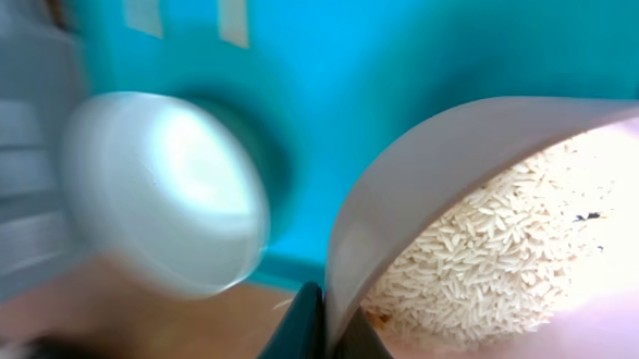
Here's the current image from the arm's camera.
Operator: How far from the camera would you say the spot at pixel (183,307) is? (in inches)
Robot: about 12.7 in
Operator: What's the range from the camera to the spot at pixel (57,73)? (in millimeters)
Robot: about 231 mm
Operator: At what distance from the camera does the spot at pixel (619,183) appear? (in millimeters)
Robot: about 108 mm
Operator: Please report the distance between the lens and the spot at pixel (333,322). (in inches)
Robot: about 2.8 in
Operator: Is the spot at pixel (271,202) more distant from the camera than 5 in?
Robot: yes
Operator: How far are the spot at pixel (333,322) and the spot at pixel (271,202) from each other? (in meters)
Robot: about 0.172 m
